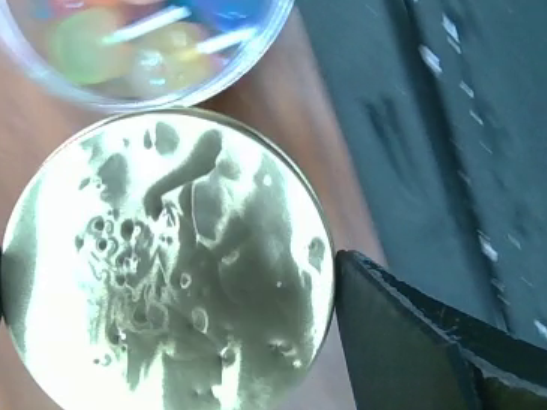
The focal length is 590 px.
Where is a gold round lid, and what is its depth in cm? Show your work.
Pixel: (170, 280)
Opposite edges: (2, 276), (333, 276)
Apparent size = 333 - 2 = 331 px
Actual size ~ 7.5 cm
Depth = focal length * actual size / apparent size = 590 * 7.5 / 331 = 13.4 cm
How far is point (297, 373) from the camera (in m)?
0.132
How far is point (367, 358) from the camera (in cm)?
11.9
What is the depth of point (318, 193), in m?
0.203
